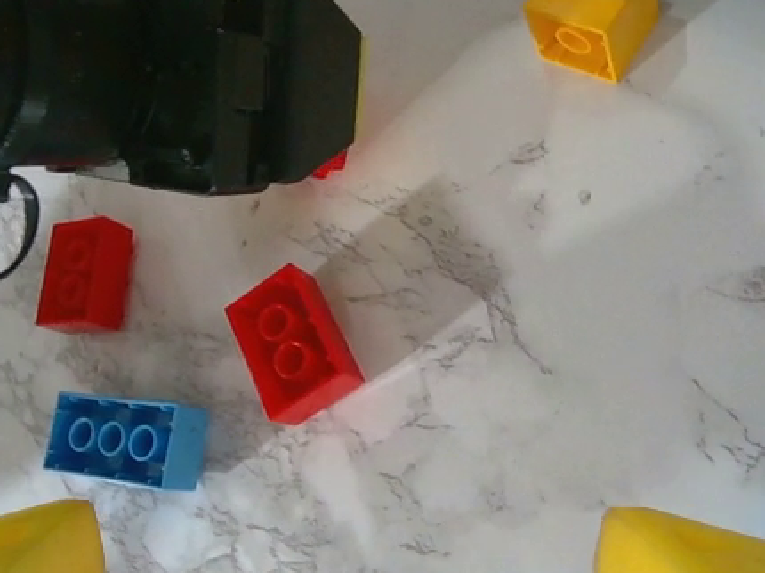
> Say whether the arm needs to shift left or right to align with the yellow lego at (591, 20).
right
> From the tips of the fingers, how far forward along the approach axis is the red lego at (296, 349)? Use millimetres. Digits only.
143
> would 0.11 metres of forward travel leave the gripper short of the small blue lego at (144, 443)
yes
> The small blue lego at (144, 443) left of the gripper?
yes
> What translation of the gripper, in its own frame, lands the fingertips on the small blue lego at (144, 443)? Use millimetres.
79 to the left, 100 down, 145 forward
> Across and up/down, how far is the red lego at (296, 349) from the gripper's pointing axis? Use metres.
0.02 to the left, 0.06 down
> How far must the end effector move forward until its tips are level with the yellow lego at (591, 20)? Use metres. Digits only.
0.16
